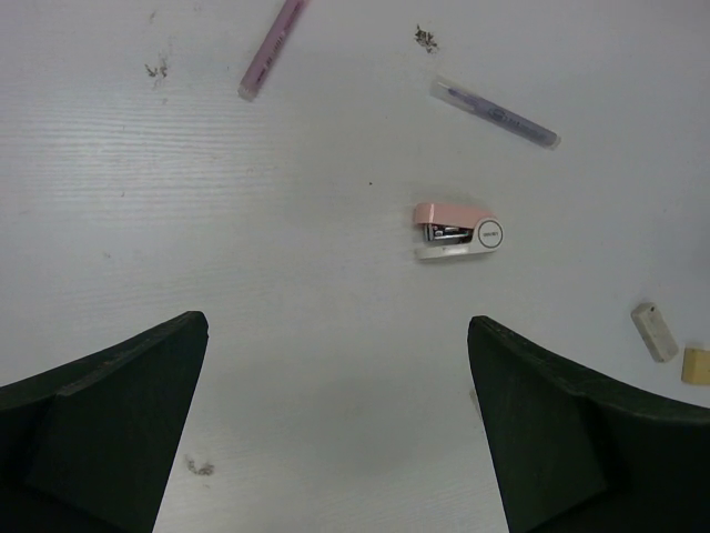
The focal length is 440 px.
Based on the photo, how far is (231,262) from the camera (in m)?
0.30

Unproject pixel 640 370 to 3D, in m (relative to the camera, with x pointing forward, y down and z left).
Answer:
(0.391, 0.089, -0.264)

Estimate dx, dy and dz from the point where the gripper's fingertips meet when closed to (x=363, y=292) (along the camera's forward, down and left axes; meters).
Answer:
(0.176, -0.002, -0.015)

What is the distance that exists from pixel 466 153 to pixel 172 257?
0.771 feet

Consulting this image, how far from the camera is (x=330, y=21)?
0.32 metres

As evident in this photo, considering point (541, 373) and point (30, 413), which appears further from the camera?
point (541, 373)

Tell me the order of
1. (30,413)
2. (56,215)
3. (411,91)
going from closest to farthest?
1. (30,413)
2. (56,215)
3. (411,91)

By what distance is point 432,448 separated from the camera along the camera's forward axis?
0.34 metres

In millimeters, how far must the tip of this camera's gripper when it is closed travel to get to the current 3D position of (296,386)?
180

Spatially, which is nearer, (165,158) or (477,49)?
(165,158)

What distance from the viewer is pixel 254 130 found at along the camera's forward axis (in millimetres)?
305

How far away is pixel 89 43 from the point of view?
0.912ft

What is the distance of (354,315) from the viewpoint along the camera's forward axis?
0.32 meters

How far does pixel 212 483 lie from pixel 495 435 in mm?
246

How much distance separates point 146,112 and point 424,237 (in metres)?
0.21

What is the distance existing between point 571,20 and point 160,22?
1.091ft

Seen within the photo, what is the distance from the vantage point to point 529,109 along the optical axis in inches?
14.15

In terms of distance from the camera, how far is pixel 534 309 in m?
0.36

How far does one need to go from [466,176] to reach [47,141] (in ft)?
0.97

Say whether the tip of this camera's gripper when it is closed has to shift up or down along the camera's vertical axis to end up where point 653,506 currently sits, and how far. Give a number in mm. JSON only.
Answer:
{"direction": "down", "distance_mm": 17}

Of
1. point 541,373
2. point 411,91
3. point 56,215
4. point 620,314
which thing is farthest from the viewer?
point 620,314

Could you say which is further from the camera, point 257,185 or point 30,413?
point 257,185

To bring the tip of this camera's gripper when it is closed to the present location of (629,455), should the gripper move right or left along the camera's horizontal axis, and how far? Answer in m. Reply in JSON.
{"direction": "right", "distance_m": 0.047}

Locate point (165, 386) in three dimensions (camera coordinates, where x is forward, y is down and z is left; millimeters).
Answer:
(118, 31, 51)

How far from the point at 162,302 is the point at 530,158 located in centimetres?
30.8

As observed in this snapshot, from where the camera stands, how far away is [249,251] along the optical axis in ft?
1.00

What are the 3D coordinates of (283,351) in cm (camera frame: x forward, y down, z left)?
(31.1, 5.6, 4.8)
